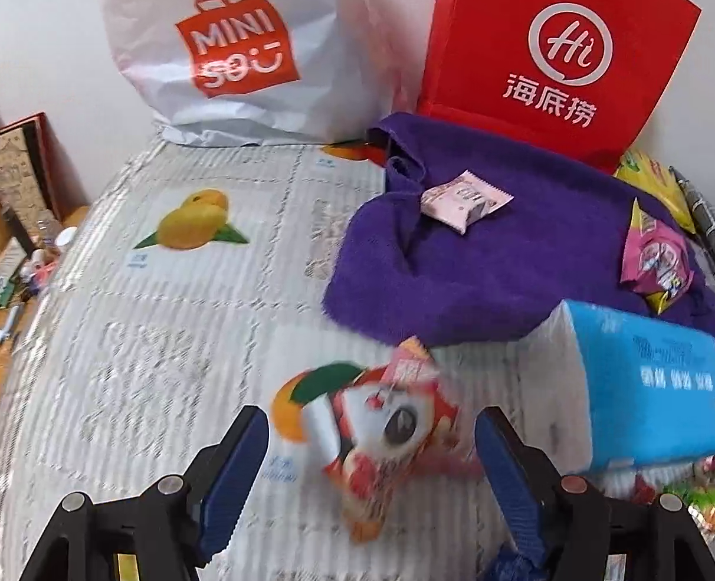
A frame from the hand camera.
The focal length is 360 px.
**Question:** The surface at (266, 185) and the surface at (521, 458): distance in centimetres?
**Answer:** 26.3

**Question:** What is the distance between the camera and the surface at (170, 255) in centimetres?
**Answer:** 22.7

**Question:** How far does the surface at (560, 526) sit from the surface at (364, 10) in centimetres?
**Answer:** 33.4

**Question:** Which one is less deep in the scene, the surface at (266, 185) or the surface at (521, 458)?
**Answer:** surface at (521, 458)

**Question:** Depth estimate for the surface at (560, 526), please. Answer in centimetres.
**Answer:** 5.7

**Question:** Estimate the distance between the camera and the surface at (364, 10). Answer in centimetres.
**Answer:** 23.3

